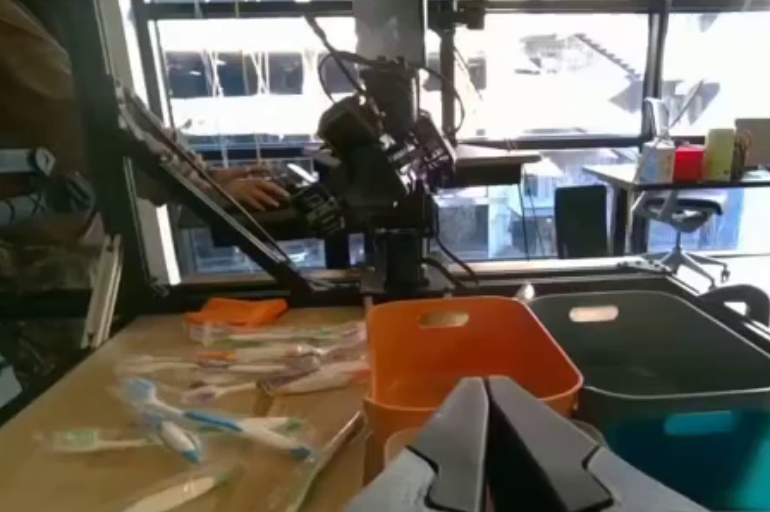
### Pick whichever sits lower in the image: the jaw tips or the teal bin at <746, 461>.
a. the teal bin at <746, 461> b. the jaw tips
a.

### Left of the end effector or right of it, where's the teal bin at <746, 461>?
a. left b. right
b.

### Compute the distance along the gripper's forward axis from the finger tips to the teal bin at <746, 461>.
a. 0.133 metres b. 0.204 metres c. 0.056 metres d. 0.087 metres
b.

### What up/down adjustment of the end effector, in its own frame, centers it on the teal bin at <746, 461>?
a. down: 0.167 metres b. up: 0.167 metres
a.

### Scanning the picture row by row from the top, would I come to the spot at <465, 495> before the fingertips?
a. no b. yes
a.

